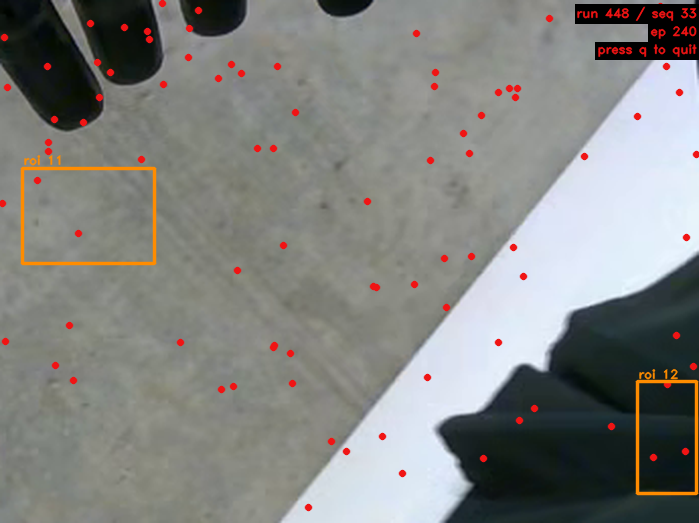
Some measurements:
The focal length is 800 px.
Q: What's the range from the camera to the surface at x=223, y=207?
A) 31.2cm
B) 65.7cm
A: B
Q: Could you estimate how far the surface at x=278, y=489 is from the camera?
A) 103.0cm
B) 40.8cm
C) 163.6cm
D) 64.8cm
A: D
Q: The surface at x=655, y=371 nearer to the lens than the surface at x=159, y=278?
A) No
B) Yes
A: B
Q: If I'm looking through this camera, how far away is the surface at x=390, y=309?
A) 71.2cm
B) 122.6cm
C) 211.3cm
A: A
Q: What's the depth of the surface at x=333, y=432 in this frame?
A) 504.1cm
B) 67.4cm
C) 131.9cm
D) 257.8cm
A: B
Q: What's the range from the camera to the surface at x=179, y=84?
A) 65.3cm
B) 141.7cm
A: A
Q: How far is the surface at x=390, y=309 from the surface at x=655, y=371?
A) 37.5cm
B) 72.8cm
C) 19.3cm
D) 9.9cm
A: A
